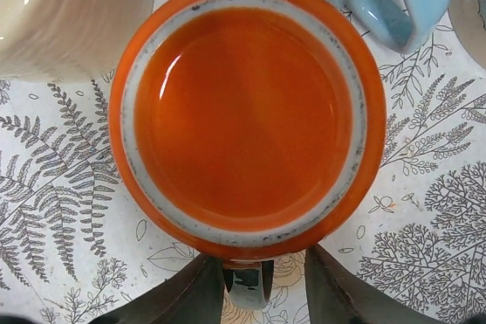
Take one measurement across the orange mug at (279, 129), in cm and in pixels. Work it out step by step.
Physical size ≈ 8.1 cm
Opposite edges: (109, 129), (386, 129)
Size in the image = 386 − 109 = 277 px
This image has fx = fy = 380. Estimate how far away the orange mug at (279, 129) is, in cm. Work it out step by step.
Distance from the camera = focal length × physical size / size in the image = 380 × 8.1 / 277 = 11.1 cm
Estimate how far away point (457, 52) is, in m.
0.174
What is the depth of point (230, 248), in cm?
11.8
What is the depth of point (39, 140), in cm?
20.0
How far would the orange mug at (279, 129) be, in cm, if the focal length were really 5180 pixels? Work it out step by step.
Distance from the camera = focal length × physical size / size in the image = 5180 × 8.1 / 277 = 151.5 cm
